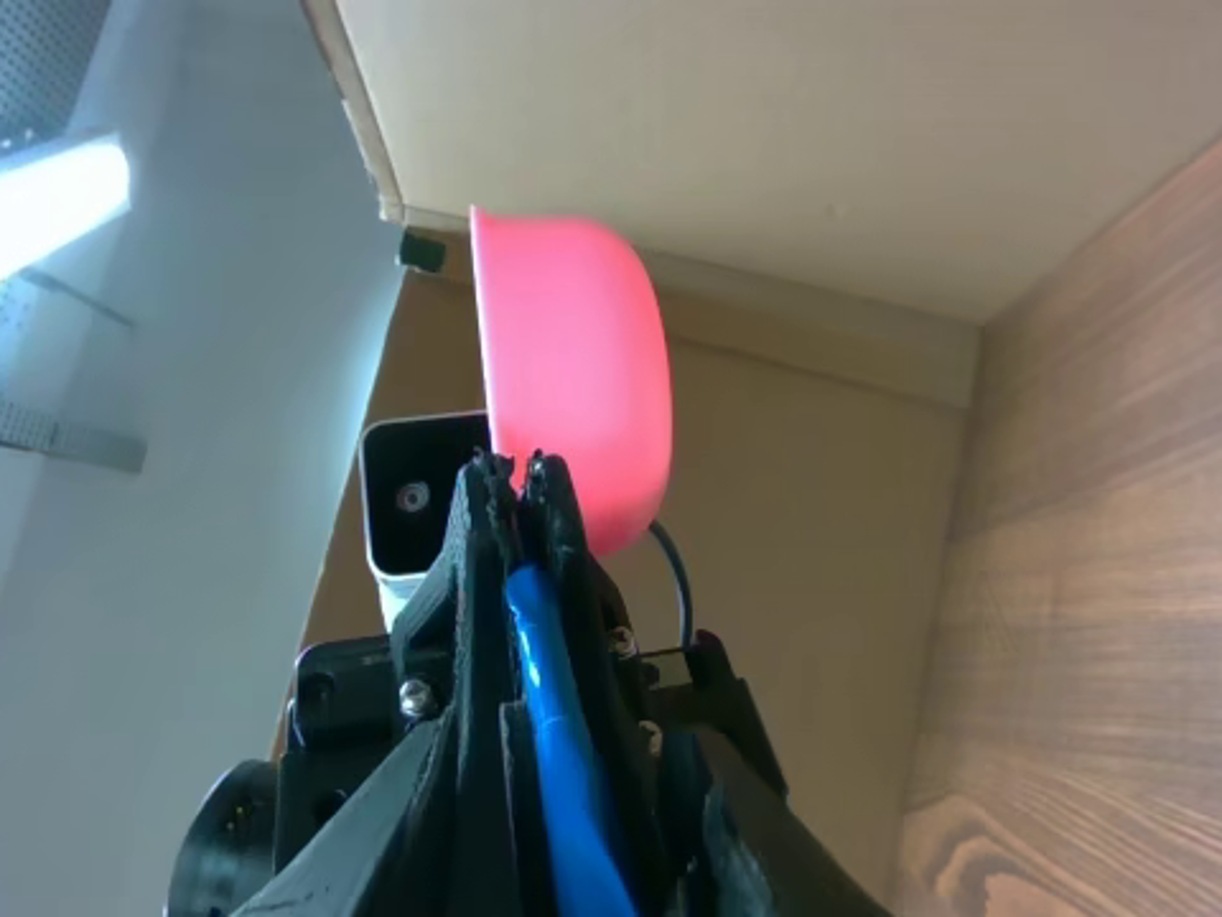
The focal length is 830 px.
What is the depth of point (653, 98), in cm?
76.6
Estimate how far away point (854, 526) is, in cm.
98.4
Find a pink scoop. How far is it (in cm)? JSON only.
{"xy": [574, 355], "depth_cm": 14.5}
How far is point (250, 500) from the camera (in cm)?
252.6
